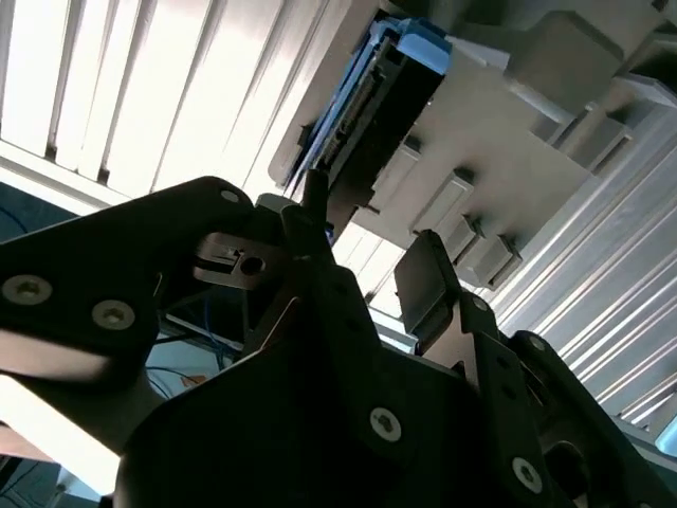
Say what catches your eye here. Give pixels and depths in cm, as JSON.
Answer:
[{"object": "disk", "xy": [387, 78], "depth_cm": 13.6}]

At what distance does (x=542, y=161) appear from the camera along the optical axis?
299mm

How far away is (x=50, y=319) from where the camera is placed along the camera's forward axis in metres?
0.06

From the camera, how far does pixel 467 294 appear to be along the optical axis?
12.3cm

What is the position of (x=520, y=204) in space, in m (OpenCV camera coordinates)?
(0.140, -0.036, 0.318)

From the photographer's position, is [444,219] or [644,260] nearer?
[444,219]

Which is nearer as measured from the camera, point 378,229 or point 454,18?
point 454,18

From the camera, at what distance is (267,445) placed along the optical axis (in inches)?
2.45

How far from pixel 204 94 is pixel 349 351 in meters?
0.27

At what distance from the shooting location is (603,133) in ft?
0.90

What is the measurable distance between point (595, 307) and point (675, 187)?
0.389 feet

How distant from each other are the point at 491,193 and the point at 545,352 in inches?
8.63

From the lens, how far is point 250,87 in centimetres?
28.6

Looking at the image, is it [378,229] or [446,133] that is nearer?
[446,133]

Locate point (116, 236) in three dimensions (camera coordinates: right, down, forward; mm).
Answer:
(-43, -3, 82)

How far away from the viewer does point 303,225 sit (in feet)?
0.37

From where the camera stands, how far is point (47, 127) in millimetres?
304

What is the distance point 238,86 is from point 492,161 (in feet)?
0.61
